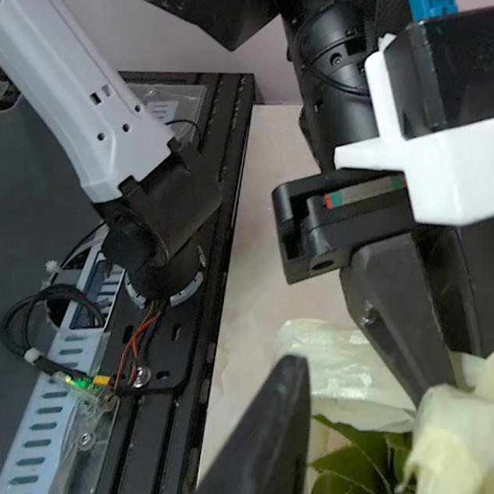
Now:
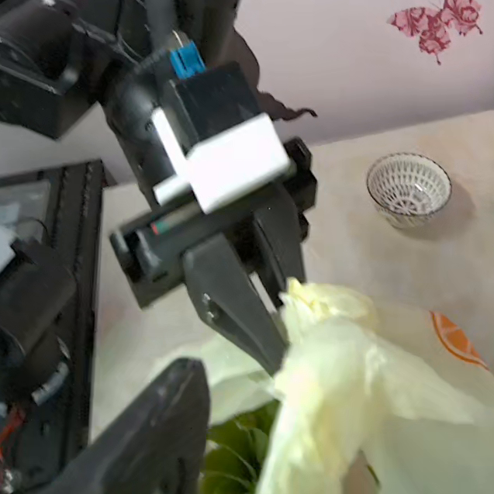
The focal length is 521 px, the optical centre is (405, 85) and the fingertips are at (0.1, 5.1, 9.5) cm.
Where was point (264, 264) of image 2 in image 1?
[446, 278]
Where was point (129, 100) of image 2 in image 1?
[321, 22]
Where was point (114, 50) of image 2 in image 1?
out of view
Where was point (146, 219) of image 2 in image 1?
[320, 185]
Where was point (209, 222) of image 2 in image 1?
[398, 216]
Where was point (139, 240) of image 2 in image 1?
[308, 211]
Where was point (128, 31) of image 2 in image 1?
out of view
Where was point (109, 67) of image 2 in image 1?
out of view
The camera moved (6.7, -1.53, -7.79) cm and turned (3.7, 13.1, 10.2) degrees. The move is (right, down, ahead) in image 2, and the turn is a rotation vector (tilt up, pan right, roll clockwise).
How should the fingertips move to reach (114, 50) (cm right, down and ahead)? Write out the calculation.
Match in image 1: out of view, so can't triangulate
Depth ≈ 28.8 cm
Right of the camera = (x − centre x) × depth ÷ focal length = (114 − 405) × 28.8 ÷ 521 = -16.1 cm
Down from the camera = (y − centre y) × depth ÷ focal length = (50 − 85) × 28.8 ÷ 521 = -1.9 cm
Offset = (right, down, depth) − fingertips = (-16.1, -1.9, 28.8) − (0.1, 5.1, 9.5) = (-16.2, -7.0, 19.3) cm
If I closed now, would that point be between the fingertips? no
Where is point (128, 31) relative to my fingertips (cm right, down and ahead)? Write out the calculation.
Match in image 1: out of view, so can't triangulate
Depth ≈ 27.8 cm
Right of the camera ≈ -14.8 cm
Down from the camera ≈ -2.7 cm
Offset = (right, down, depth) − fingertips = (-14.8, -2.7, 27.8) − (0.1, 5.1, 9.5) = (-14.9, -7.8, 18.3) cm
If I closed now, would that point be between the fingertips? no
